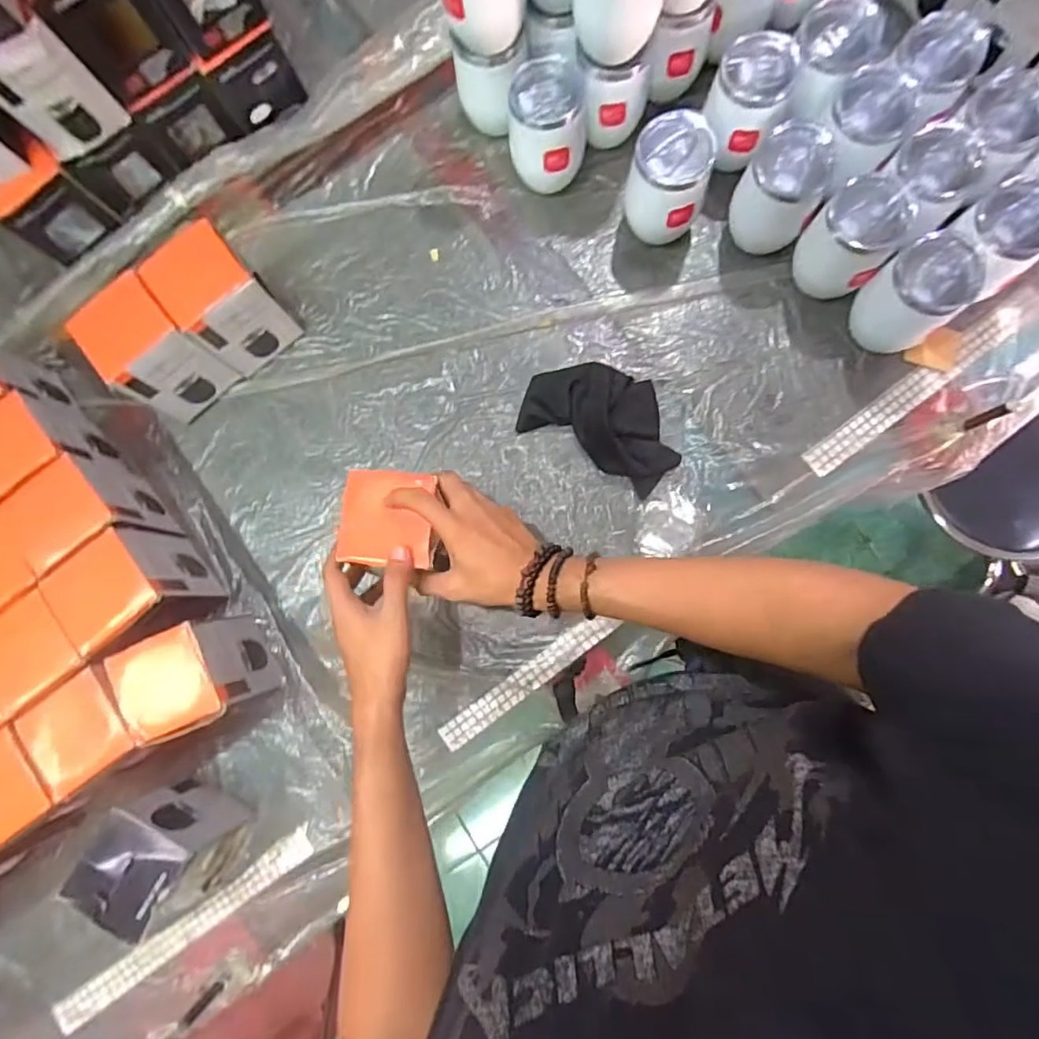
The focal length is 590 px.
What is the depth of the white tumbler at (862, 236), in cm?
61.1
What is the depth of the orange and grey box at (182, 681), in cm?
60.8
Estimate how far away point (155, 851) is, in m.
0.541
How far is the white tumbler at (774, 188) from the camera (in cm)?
62.0
